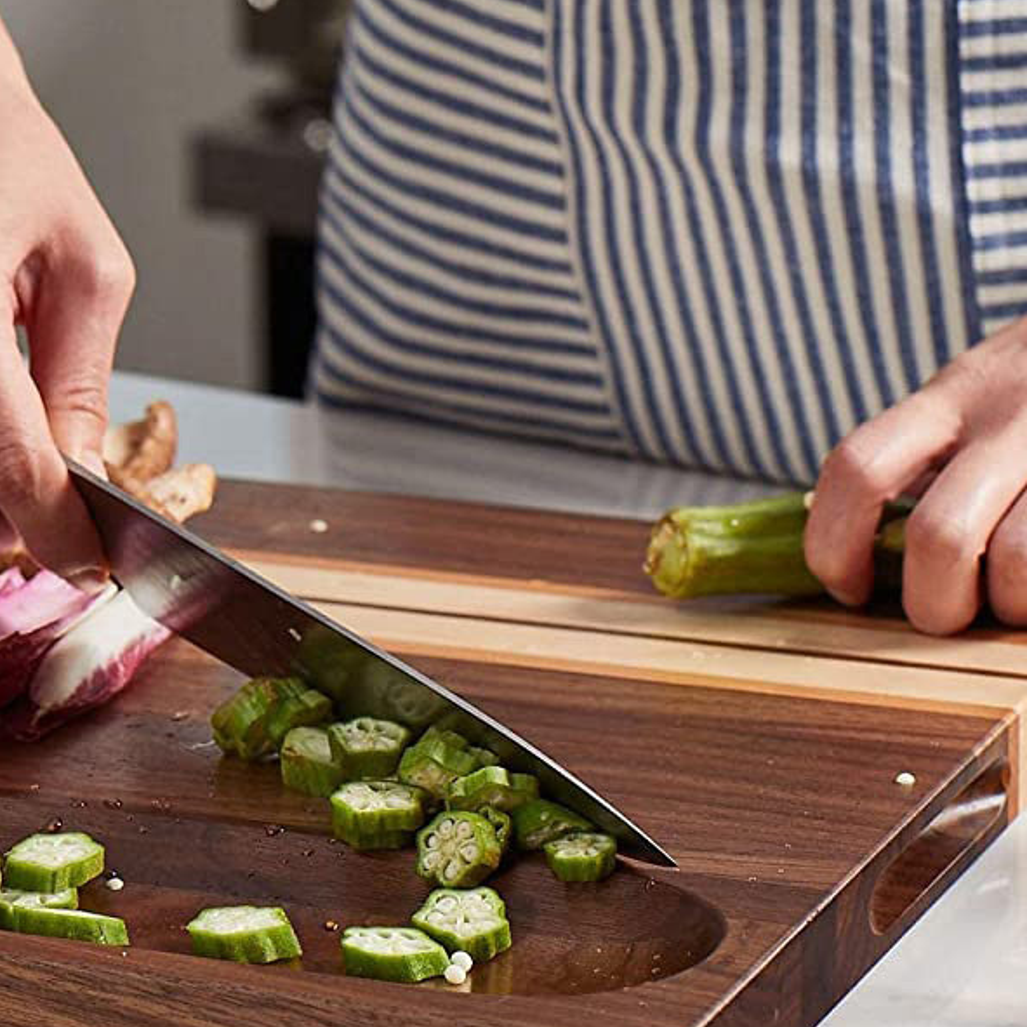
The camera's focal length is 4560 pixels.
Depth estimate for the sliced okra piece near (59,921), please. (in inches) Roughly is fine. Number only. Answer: 42
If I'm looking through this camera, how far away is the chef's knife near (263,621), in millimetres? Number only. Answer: 1192
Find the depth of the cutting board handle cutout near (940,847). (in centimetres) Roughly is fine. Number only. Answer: 116
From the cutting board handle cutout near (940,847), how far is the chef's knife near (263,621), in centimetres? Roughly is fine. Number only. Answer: 18
